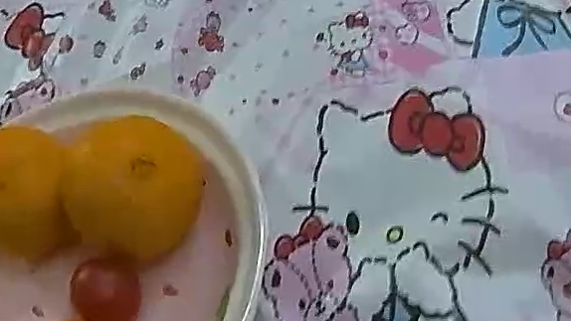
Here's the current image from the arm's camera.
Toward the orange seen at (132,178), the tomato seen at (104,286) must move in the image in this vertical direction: up.
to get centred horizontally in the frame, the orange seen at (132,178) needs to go right.
